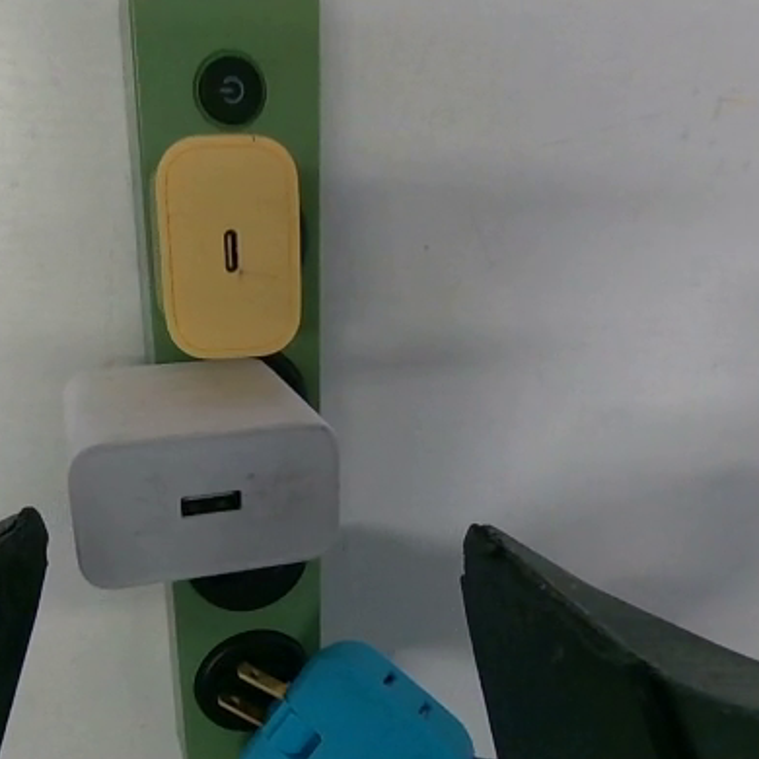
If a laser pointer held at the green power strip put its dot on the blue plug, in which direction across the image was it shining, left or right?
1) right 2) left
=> 1)
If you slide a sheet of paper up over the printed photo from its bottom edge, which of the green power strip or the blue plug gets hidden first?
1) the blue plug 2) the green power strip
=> 1)
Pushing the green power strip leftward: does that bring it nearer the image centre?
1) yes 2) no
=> 2)
